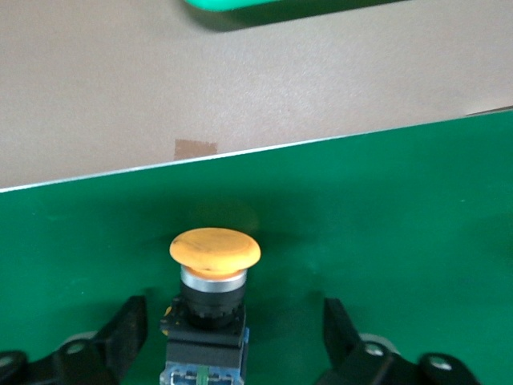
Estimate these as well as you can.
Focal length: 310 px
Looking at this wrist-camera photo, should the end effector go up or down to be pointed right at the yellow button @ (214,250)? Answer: Up
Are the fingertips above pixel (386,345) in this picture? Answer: Yes
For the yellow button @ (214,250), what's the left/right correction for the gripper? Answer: Left 0.8 centimetres
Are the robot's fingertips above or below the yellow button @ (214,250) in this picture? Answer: Below
